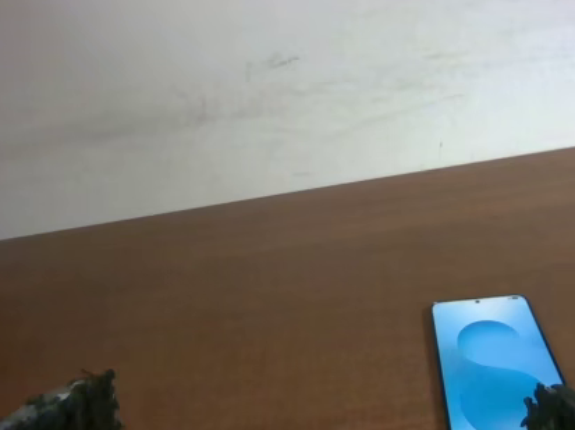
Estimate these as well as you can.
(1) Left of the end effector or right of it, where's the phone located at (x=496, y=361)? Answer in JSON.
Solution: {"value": "right"}
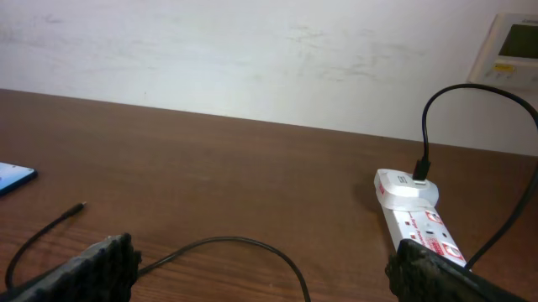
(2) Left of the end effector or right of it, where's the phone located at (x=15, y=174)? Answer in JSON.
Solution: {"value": "left"}
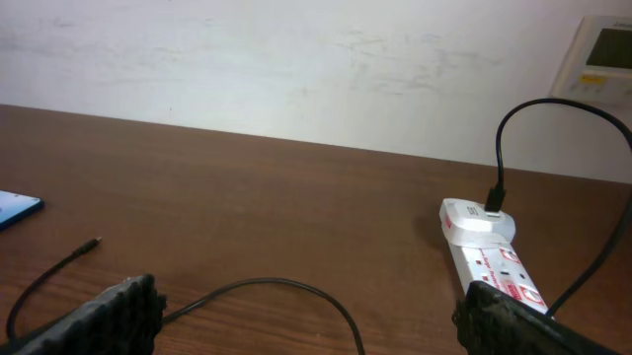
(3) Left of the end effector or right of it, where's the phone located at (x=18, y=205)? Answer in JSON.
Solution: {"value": "left"}
